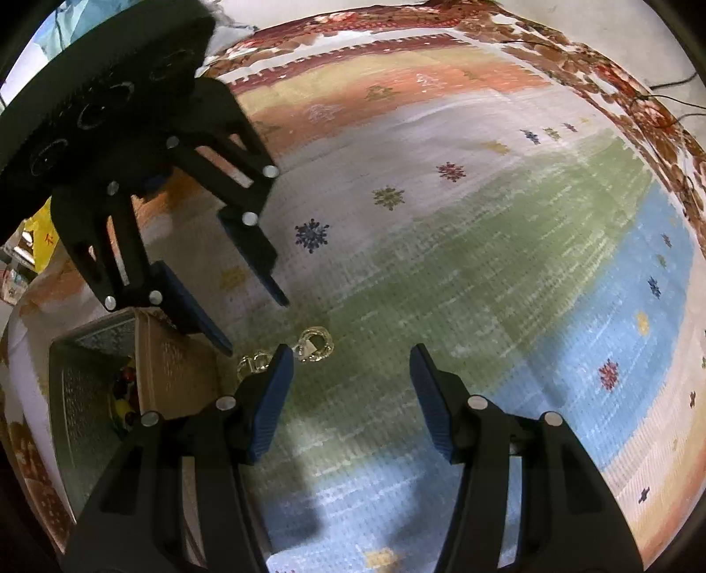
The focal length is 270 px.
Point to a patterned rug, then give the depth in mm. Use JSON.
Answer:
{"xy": [486, 265], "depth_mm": 150}

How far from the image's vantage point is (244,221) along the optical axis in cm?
12.3

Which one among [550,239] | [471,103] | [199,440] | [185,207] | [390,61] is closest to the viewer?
[199,440]

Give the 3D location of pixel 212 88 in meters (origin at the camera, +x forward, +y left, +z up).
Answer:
(0.101, 0.075, 0.105)

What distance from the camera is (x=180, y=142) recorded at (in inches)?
3.92

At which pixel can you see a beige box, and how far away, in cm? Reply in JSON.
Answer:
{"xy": [172, 366], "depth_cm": 9.7}

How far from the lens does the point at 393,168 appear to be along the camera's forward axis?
186 mm

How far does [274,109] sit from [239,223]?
0.196m

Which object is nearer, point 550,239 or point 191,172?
point 191,172

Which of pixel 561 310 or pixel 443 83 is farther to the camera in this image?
pixel 443 83

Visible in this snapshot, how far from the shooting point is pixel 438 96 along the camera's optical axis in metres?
0.228

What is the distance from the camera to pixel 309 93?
248 millimetres

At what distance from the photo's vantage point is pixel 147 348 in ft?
0.273

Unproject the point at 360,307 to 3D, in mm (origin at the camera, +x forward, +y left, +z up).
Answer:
(147, -4, -12)

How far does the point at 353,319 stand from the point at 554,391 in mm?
126

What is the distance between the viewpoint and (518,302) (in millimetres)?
138

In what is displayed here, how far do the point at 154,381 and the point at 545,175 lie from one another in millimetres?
292

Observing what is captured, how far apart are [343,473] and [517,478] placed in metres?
0.094

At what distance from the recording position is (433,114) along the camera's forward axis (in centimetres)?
21.2
